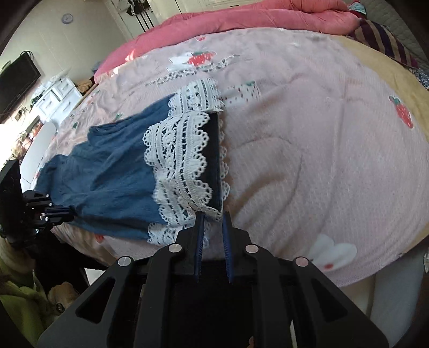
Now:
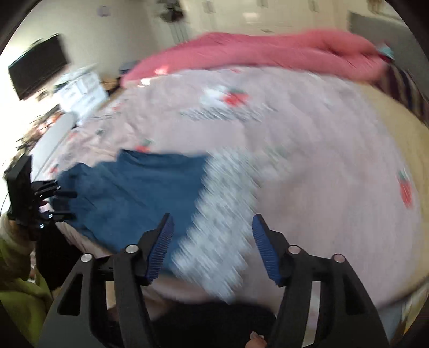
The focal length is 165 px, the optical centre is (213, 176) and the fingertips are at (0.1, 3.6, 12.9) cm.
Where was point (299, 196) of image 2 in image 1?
[274, 117]
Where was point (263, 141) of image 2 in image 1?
[228, 80]
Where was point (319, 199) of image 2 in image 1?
[300, 118]
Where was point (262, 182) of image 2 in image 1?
[229, 109]
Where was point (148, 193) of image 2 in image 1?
[114, 150]
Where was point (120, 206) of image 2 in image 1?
[91, 176]
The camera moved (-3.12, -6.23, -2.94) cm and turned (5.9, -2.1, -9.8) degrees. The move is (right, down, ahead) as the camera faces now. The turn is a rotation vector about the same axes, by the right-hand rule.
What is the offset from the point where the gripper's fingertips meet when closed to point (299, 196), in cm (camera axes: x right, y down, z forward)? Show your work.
Match in image 1: (274, 117)
Lens distortion: too large to triangulate
Depth by eye ≈ 19.7 cm
Right of the camera ≈ 11.5 cm
Down from the camera ≈ 2.7 cm
From the fingertips = (right, down, depth) − fingertips = (11.5, 2.7, 19.7) − (0.1, 3.6, 12.9) = (11.4, -0.9, 6.8) cm
Would the fingertips close on that exact spot? no
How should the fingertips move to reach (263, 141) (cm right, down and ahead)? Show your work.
Match in image 1: (228, 80)
Lens distortion: too large to triangulate
Depth by eye ≈ 28.1 cm
Right of the camera ≈ 9.0 cm
Down from the camera ≈ -6.3 cm
From the fingertips = (right, down, depth) − fingertips = (9.0, -6.3, 28.1) − (0.1, 3.6, 12.9) = (8.9, -9.9, 15.2) cm
Would the fingertips close on that exact spot? no
